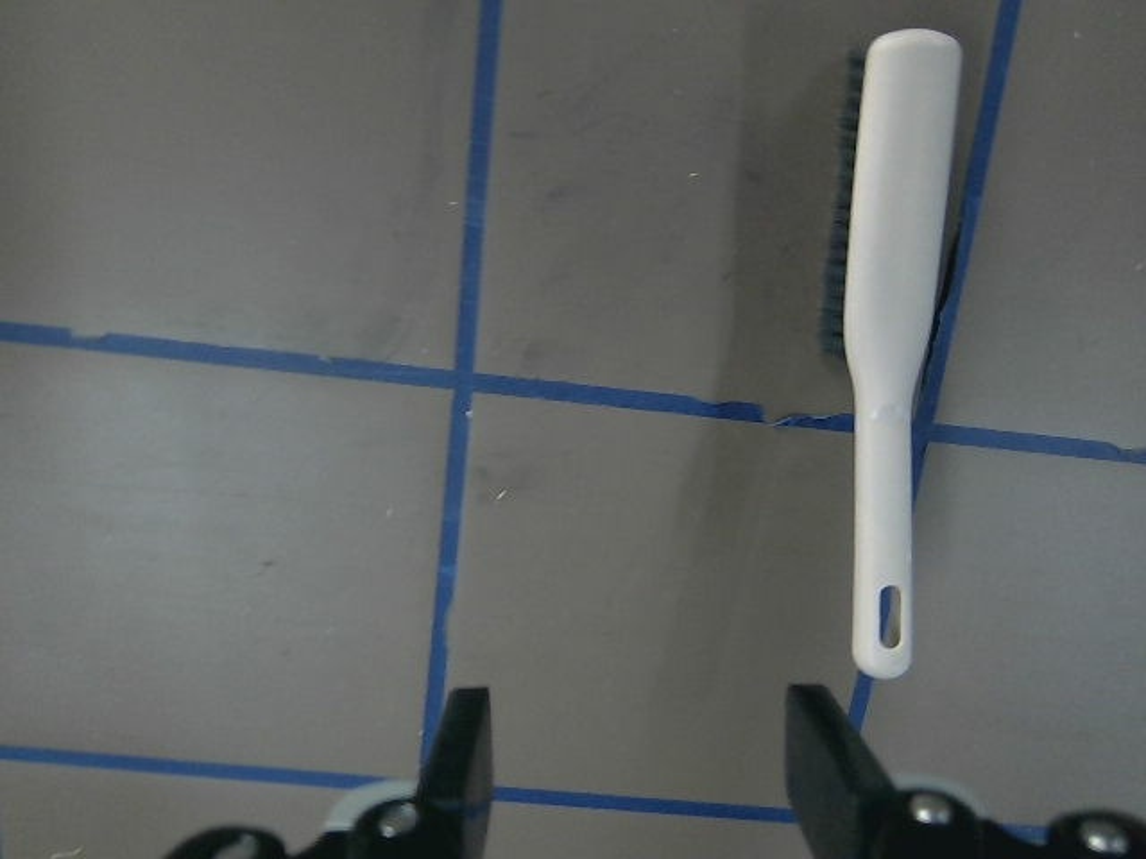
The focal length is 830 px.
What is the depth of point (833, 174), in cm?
39.3
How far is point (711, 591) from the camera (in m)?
0.446
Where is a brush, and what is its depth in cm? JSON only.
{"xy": [881, 276], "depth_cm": 35.7}
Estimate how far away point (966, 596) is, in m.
0.451
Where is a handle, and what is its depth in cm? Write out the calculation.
Pixel: (881, 645)
Edges: (882, 405), (882, 677)
Span in the image = 677 - 405 = 272 px
Actual span: about 12.1 cm
Depth = focal length * actual span / span in the image = 830 * 12.1 / 272 = 36.9 cm
